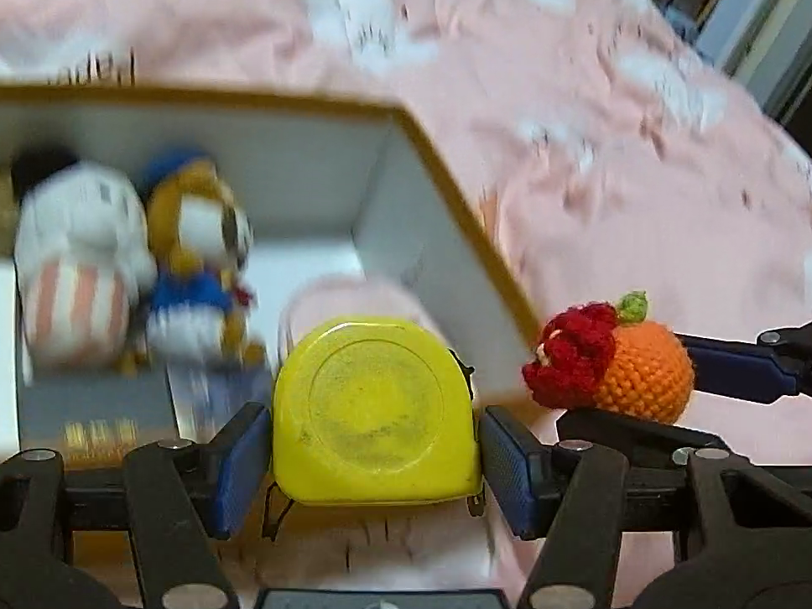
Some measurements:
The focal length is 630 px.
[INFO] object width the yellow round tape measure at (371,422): 5 centimeters.
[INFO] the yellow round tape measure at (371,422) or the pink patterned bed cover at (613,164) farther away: The pink patterned bed cover.
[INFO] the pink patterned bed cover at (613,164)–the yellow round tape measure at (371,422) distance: 54 centimeters.
